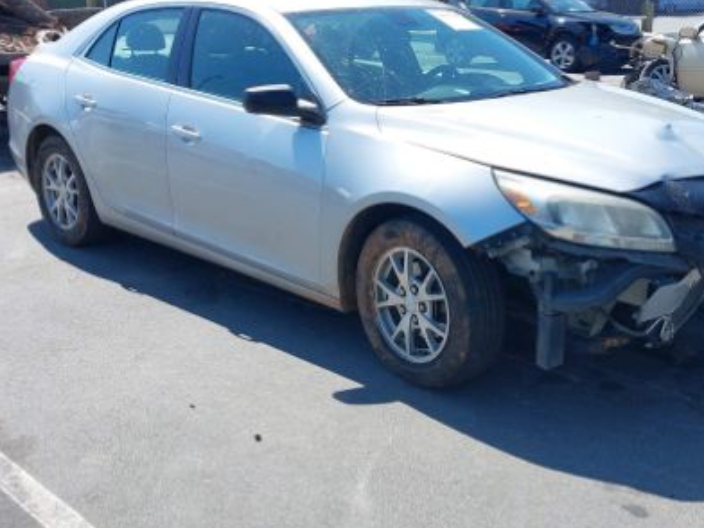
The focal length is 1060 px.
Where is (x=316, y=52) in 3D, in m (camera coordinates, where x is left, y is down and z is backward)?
(0.17, -1.02, -5.06)

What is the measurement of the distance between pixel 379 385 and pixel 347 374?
19 centimetres

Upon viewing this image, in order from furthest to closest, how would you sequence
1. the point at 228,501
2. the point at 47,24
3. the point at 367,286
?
1. the point at 47,24
2. the point at 367,286
3. the point at 228,501

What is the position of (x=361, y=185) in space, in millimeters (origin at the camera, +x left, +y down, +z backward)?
(-43, -338, -4558)

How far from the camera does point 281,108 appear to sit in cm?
477

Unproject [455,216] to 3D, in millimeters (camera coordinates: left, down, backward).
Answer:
(-413, -190, -4200)

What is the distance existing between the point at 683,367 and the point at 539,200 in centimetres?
132

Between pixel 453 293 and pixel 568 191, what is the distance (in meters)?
0.63

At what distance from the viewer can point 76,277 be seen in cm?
631

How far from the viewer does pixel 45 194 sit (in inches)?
272

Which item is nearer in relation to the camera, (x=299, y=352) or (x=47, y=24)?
(x=299, y=352)

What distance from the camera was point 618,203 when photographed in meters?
4.04

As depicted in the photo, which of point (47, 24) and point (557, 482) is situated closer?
point (557, 482)

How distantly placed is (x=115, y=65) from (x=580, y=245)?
10.9 feet

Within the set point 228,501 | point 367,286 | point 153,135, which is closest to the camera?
point 228,501

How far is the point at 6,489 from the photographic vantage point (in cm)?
390

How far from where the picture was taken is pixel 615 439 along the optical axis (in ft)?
13.7

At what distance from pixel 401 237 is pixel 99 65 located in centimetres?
273

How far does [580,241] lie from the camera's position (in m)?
4.03

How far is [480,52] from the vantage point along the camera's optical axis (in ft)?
18.4

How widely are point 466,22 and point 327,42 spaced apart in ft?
3.53

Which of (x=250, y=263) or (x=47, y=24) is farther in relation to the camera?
(x=47, y=24)

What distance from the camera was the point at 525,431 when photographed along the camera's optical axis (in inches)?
167
